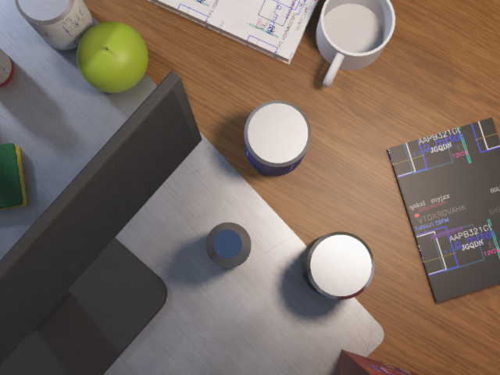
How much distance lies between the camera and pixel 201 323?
1.080m

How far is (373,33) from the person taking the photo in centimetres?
110.8

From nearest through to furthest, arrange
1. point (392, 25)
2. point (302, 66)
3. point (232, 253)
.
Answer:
point (232, 253), point (392, 25), point (302, 66)

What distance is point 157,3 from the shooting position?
3.651 ft

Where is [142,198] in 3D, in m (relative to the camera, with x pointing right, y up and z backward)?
(-0.108, -0.011, -0.907)

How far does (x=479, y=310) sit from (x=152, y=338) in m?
0.392

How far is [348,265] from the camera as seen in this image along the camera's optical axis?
977mm

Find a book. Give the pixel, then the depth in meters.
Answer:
(453, 205), 1.082 meters

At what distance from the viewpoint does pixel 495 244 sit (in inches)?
42.43

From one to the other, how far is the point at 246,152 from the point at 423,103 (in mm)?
230

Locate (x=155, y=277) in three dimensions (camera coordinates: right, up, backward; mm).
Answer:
(-113, -107, -1075)

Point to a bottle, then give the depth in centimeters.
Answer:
(228,244), 94.0 centimeters

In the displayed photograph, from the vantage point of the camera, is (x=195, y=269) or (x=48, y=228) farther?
(x=195, y=269)

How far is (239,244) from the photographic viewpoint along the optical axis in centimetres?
94.0

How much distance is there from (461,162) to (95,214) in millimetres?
508

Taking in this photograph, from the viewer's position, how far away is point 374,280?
108.5 cm

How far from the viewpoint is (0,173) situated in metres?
1.068

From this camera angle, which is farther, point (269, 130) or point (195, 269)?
point (195, 269)

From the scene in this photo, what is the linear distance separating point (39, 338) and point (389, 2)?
56.6 centimetres
